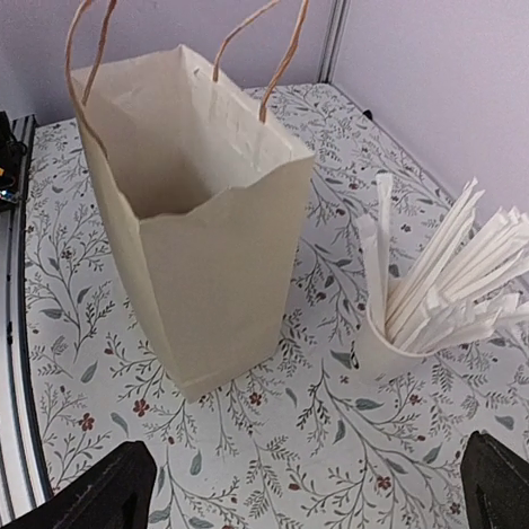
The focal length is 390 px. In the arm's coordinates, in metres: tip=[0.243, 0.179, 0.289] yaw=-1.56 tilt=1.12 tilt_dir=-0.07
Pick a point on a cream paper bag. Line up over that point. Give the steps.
Cream paper bag: at (200, 175)
Going straight down, the gripper lands at: (256, 510)
Offset right in the image ~ -0.078 m
Offset up in the image ~ 0.287 m
Image right, in the arm's axes = (cos(yaw), sin(yaw)) = (cos(-1.56), sin(-1.56)) = (0.011, -1.000)
Image up, in the arm's axes = (-sin(yaw), cos(yaw)) = (1.000, 0.011)
Move = offset right * image right + offset up * image up = -0.078 * (0.011, -1.000) + 0.287 * (1.000, 0.011) = (0.286, 0.081) m
Goal = tip + move = (0.243, 0.179) + (0.286, 0.081) = (0.529, 0.260) m
Length of the move = sqrt(0.286**2 + 0.081**2) = 0.297 m
Lined up before the move (within 0.02 m)? 0.297 >= 0.02, so no
